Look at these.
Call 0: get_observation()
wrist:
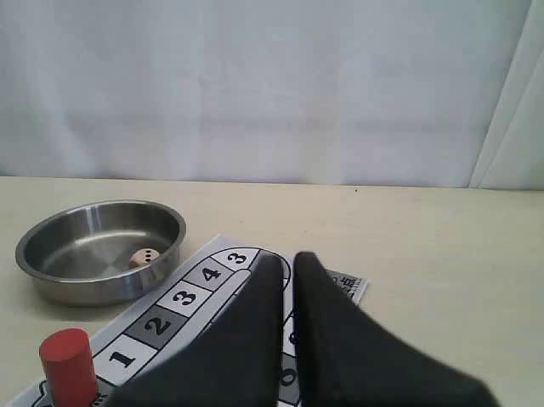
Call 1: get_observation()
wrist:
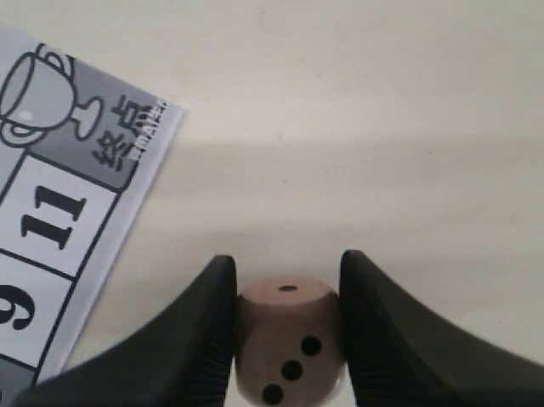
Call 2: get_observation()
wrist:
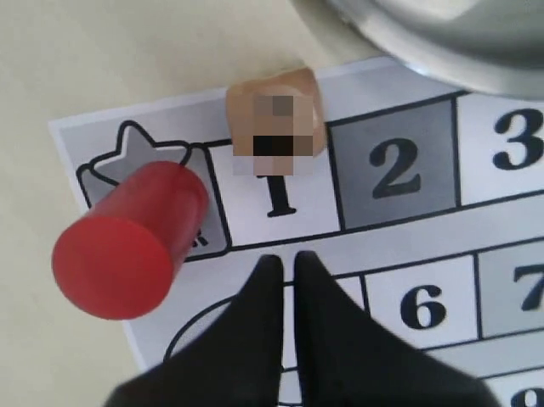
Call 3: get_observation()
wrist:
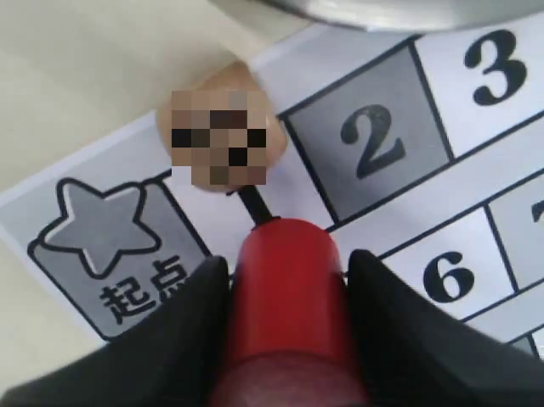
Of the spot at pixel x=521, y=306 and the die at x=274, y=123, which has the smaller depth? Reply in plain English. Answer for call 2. Pretty sure it's the die at x=274, y=123.
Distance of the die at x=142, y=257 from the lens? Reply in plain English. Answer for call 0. Depth: 0.466 m.
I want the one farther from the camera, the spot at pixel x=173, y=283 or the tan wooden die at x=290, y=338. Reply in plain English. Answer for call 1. The spot at pixel x=173, y=283, I'd say.
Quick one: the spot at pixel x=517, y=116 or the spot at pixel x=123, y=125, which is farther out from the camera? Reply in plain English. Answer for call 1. The spot at pixel x=517, y=116 is further.
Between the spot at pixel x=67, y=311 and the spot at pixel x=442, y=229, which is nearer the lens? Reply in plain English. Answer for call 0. The spot at pixel x=67, y=311, I think.
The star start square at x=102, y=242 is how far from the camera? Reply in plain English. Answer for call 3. The depth is 0.148 m.
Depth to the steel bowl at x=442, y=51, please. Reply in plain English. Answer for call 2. That's 0.107 m.
